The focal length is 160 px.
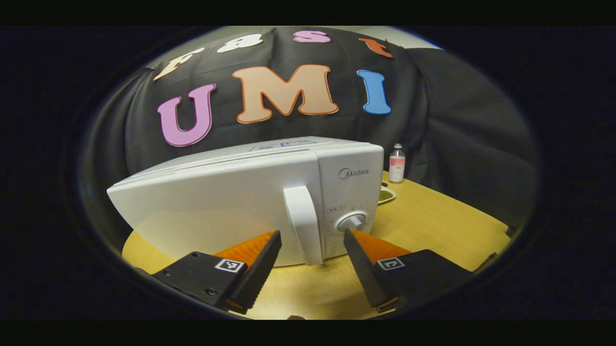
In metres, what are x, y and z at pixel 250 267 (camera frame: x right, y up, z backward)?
(-0.035, -0.063, -0.073)

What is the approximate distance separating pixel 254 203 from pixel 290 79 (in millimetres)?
496

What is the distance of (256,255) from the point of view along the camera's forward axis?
0.089 metres

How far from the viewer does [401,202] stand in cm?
37.7

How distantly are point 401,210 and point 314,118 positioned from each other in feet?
1.407

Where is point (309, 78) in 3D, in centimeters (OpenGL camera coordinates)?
(0.6, 39.0, -43.9)

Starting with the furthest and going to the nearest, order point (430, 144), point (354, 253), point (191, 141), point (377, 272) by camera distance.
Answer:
point (430, 144) → point (191, 141) → point (354, 253) → point (377, 272)

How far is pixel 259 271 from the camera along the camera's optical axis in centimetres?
7.7

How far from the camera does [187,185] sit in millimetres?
121

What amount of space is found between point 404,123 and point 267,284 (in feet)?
2.565

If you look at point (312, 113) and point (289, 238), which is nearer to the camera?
point (289, 238)

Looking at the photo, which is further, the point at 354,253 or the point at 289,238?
the point at 289,238

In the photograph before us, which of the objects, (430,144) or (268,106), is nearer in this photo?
(268,106)

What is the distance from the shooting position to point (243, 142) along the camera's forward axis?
48.4 centimetres

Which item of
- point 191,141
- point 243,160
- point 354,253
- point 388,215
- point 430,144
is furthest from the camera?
point 430,144

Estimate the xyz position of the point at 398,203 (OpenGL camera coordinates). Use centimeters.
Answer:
(25.4, -9.0, -36.9)

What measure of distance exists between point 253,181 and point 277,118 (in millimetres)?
414

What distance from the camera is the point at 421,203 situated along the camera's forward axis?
34.7 cm

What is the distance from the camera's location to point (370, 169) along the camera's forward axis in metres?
0.151

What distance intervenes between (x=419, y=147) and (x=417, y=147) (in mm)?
32

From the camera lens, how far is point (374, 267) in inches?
2.77

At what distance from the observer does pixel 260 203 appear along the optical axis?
0.472 ft

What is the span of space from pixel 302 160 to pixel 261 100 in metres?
0.432
